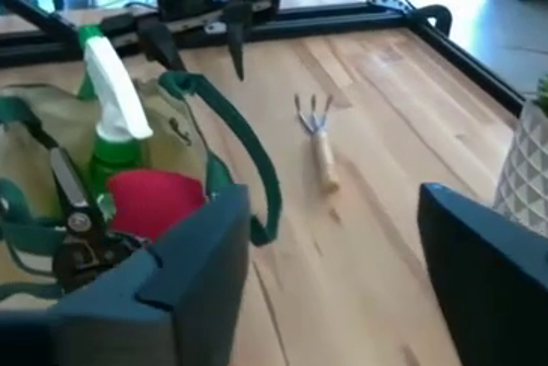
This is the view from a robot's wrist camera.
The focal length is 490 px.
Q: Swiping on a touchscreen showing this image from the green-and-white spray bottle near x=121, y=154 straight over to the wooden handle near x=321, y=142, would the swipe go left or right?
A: right
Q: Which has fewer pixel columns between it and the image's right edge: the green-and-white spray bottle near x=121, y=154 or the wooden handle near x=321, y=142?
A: the wooden handle
